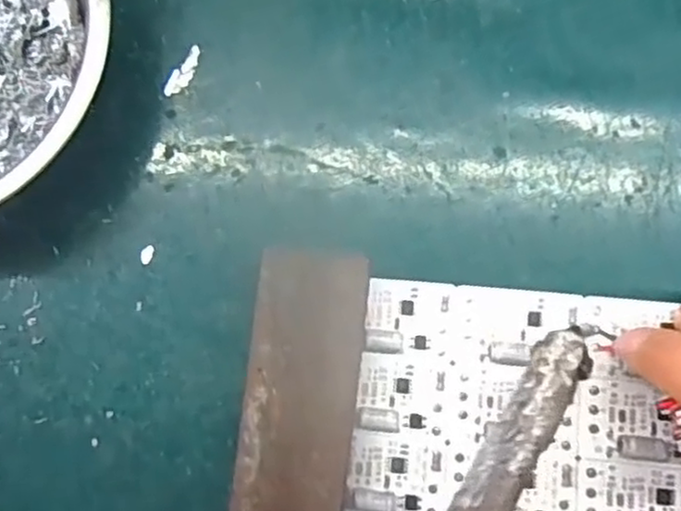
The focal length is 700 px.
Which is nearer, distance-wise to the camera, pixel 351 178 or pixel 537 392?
pixel 537 392

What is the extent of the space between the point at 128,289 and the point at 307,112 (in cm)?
8.9

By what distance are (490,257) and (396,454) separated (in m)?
0.072

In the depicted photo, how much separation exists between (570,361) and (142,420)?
136 mm

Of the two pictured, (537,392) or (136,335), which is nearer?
(537,392)

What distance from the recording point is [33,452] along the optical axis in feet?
0.763

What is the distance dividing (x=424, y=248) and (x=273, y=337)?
0.060m

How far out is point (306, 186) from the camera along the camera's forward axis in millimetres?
244

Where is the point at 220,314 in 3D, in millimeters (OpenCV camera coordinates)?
(-42, 20, 239)

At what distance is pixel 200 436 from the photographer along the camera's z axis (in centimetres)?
23.6

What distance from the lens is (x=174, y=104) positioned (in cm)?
24.6

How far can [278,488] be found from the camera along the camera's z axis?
0.219 meters

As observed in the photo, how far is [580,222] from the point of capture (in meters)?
0.247

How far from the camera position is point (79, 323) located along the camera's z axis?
0.237 meters

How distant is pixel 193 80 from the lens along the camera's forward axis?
9.71 inches

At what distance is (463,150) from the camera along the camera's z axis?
9.78 inches

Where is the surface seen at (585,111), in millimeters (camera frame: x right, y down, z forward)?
(79, -48, 251)

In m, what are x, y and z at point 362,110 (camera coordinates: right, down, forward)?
(0.006, -0.051, 0.250)

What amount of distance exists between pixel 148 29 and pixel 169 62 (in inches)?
0.59

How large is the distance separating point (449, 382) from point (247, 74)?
12.6 centimetres
